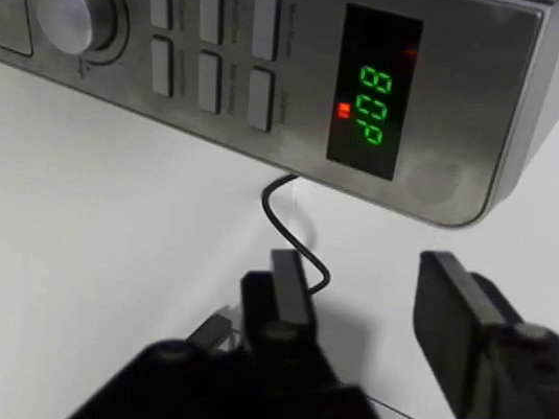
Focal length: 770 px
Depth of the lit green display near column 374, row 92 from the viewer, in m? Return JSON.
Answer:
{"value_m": 0.233}
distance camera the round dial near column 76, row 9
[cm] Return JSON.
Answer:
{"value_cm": 27.2}
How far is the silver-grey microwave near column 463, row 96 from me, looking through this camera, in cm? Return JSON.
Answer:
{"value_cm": 21.7}
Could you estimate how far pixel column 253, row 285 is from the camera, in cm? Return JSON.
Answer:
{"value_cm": 15.3}
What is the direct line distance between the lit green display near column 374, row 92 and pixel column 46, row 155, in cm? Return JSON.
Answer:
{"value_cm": 25.3}
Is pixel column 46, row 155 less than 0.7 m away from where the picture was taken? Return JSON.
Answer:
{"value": true}
